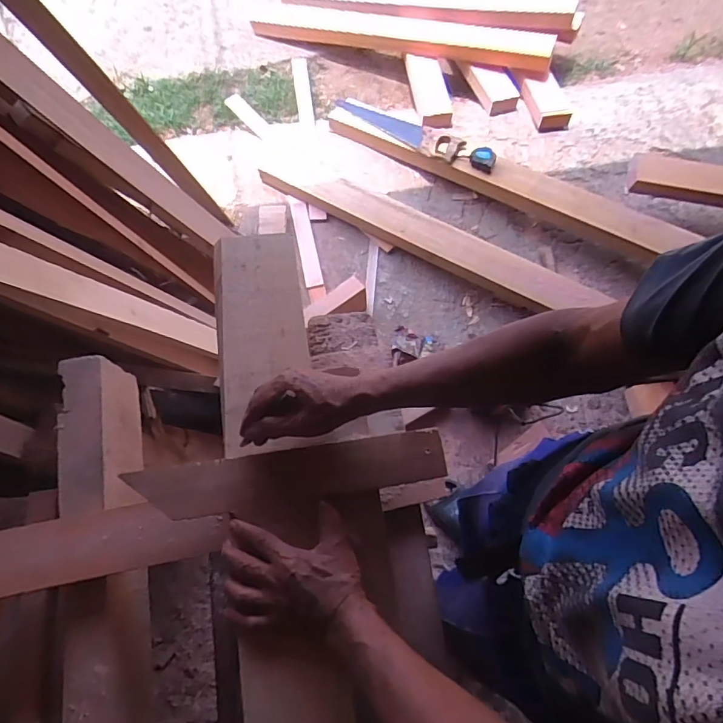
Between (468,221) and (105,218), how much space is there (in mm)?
1162

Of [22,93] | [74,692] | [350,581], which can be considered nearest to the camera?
[350,581]

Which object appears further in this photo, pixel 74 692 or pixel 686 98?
pixel 686 98

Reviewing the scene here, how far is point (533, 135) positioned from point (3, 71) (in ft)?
5.368

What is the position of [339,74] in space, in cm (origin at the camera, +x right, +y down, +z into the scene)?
(-8.9, -118.5, 199.4)

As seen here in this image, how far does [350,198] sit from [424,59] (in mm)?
787

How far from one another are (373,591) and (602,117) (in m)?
1.927

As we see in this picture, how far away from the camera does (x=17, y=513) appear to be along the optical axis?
0.754m

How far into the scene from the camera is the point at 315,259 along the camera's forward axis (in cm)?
156.8

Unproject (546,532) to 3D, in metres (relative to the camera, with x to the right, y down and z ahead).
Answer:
(0.158, 0.146, 0.414)

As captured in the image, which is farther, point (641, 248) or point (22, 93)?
point (641, 248)

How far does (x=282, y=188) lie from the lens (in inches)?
64.42

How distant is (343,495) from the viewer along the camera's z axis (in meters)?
0.570

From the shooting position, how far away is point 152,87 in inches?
75.55

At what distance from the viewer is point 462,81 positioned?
1.915 meters

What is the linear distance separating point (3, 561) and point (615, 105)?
225.5 cm

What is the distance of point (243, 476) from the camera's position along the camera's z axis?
562 millimetres

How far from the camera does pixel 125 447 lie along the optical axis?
2.410 feet

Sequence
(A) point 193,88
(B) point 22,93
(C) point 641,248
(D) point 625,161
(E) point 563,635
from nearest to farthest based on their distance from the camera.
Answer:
(E) point 563,635 < (B) point 22,93 < (C) point 641,248 < (D) point 625,161 < (A) point 193,88

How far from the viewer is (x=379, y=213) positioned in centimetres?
153.9

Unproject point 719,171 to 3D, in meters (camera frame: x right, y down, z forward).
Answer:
(1.209, -0.641, 1.635)

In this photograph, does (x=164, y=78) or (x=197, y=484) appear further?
(x=164, y=78)

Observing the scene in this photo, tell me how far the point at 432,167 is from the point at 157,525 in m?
1.454
